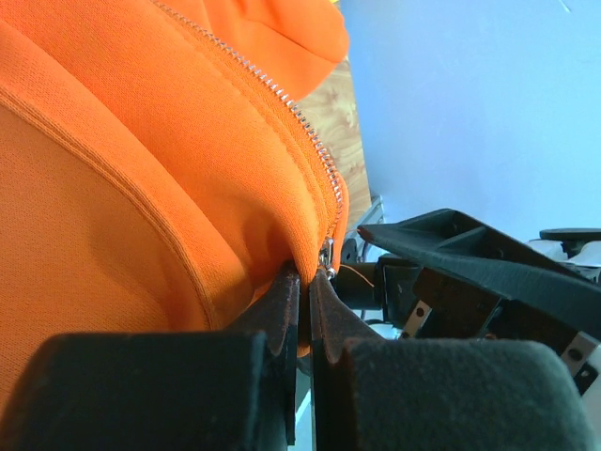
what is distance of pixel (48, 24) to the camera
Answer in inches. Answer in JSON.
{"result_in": 3.7}
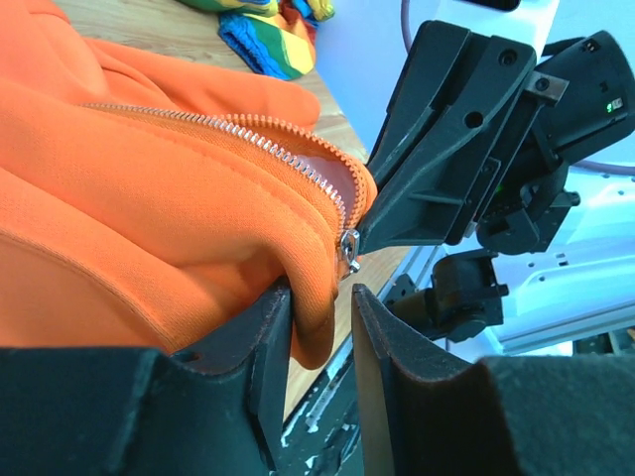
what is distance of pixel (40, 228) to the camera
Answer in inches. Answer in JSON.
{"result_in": 4.4}
